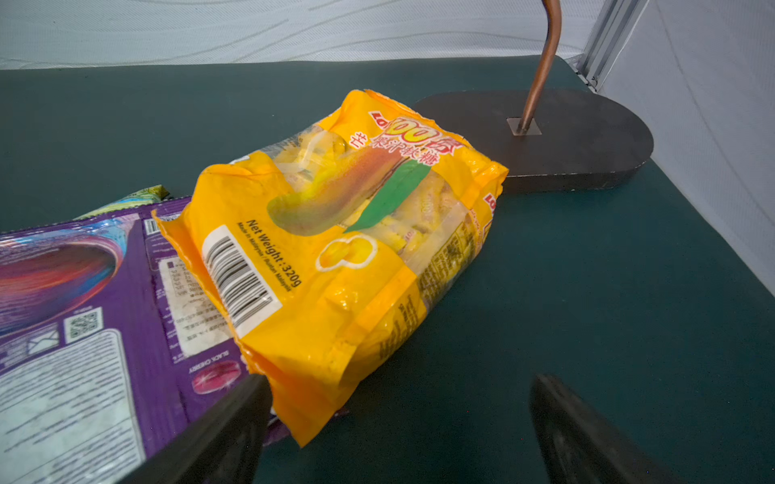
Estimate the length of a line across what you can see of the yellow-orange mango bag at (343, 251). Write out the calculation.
True size ≈ 13.9 cm
Opposite edges: (243, 157), (420, 323)
Apparent size = √((420 - 243)² + (323 - 157)²) = 243 px
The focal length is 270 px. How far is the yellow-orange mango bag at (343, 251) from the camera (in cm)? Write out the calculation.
Depth = focal length × true size / apparent size = 270 × 13.9 / 243 = 15.4 cm
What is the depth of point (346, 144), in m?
0.191
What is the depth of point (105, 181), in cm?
24.1
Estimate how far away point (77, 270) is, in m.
0.142
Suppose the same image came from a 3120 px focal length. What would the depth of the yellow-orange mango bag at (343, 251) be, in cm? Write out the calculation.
Depth = focal length × true size / apparent size = 3120 × 13.9 / 243 = 178.5 cm
